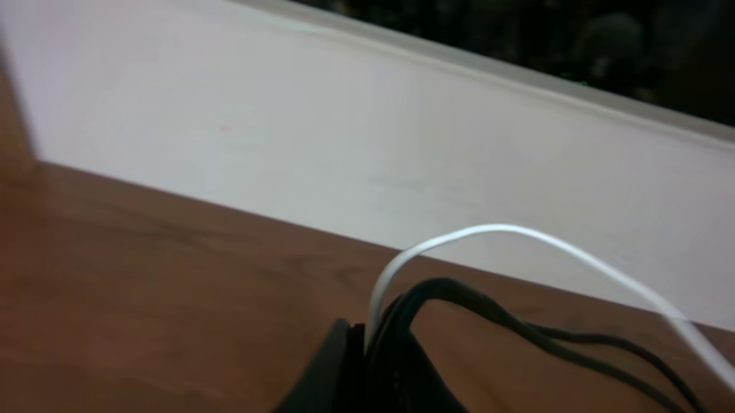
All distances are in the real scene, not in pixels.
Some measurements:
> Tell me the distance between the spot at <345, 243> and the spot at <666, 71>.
~66 cm
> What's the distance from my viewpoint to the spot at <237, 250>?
It's 64 cm away.
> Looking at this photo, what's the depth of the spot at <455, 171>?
I'd say 64 cm.
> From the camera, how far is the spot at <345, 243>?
Somewhere near 72 cm.
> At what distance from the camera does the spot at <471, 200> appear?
67 cm.
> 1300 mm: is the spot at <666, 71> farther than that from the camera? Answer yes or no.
no
